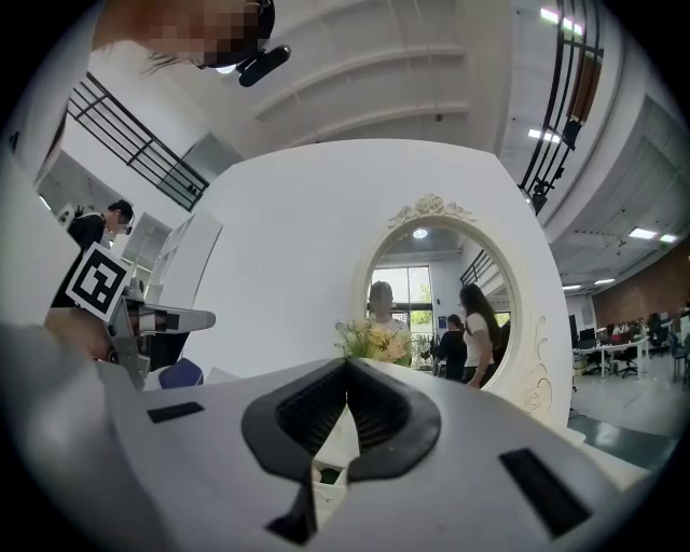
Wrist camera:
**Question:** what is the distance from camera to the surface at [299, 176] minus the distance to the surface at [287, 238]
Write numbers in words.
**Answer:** Twenty-four centimetres.

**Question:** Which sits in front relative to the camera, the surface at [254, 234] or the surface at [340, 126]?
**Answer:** The surface at [254, 234].

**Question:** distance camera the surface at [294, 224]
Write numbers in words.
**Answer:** Eighty centimetres.

